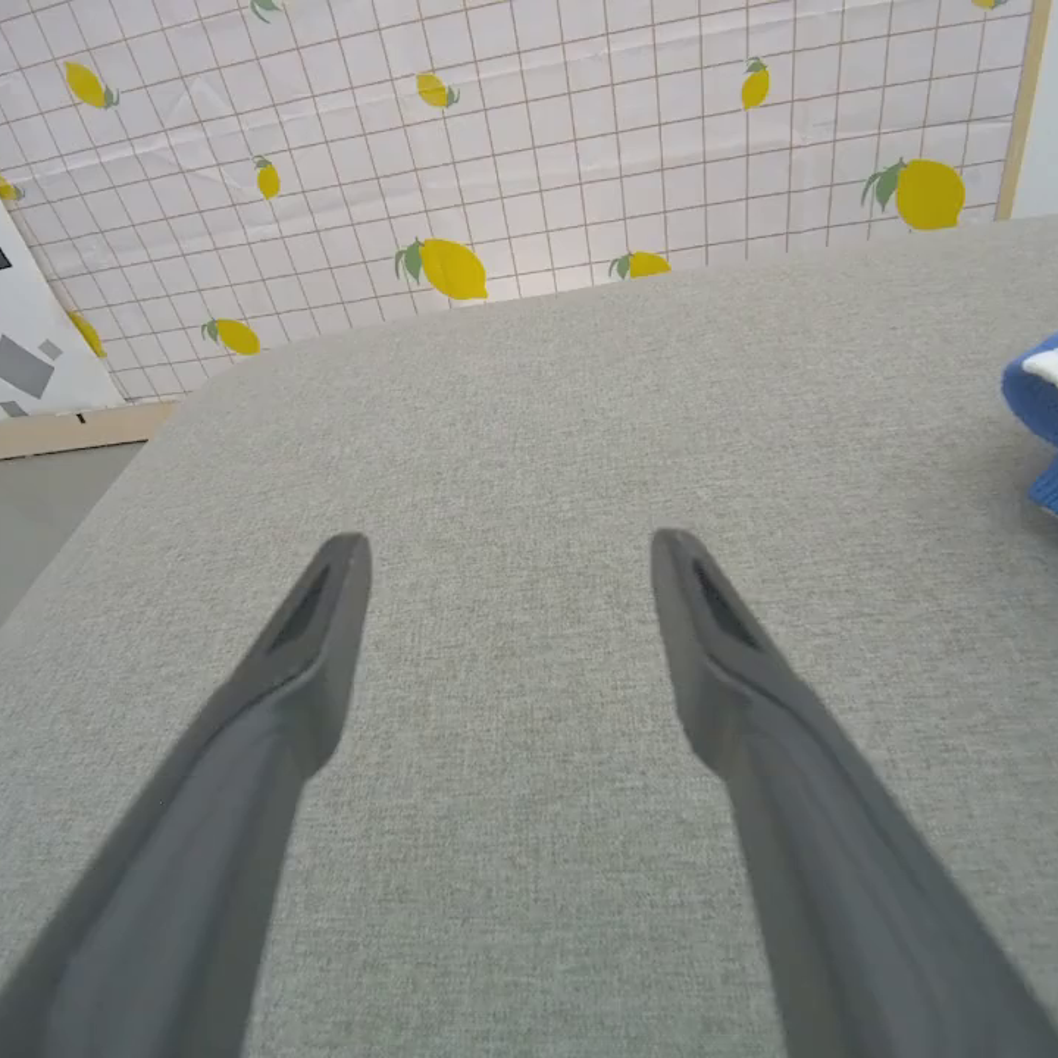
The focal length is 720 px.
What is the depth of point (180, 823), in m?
0.062
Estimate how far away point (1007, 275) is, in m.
0.343
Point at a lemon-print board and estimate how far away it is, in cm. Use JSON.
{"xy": [297, 171], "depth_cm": 88.6}
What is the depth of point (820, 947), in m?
0.058
